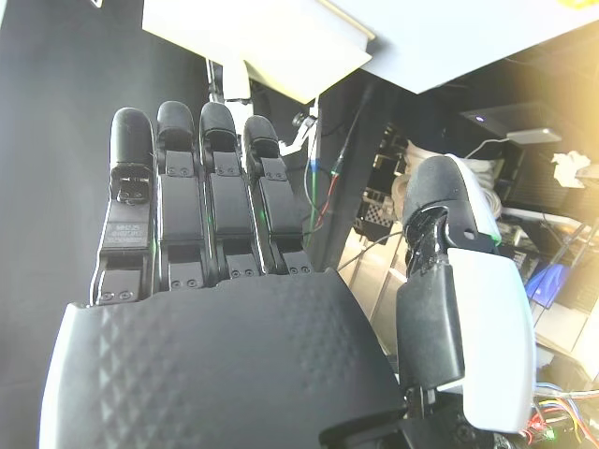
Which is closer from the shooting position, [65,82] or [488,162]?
[65,82]

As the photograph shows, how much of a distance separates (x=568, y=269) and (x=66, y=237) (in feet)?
6.497

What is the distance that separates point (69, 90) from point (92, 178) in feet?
0.500

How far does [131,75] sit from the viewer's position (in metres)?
0.537

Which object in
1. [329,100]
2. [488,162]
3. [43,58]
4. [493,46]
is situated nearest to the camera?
[493,46]

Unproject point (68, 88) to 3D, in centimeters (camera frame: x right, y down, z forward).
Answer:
(-40.1, -26.3, 48.8)

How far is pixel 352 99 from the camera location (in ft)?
2.758

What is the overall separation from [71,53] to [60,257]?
36.1cm

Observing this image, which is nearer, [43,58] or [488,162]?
[43,58]

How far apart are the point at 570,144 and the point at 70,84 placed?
48.72 inches

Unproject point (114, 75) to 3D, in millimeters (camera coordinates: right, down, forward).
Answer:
(-340, -302, 522)

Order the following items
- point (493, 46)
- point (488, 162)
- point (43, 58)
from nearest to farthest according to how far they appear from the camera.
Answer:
point (493, 46) < point (43, 58) < point (488, 162)

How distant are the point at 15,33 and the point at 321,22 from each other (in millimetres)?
493

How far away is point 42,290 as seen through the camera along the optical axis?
0.537 m

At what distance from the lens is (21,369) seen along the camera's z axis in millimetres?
546

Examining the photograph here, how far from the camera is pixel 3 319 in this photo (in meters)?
0.512

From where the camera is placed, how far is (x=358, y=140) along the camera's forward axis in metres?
0.912

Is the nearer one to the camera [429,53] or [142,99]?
[429,53]

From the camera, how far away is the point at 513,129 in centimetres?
85.8

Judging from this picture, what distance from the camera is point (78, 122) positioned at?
0.507 metres

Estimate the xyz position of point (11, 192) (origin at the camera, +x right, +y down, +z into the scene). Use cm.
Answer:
(-49.0, -8.3, 47.6)

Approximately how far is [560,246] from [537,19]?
5.339 feet

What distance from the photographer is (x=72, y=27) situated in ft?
1.541
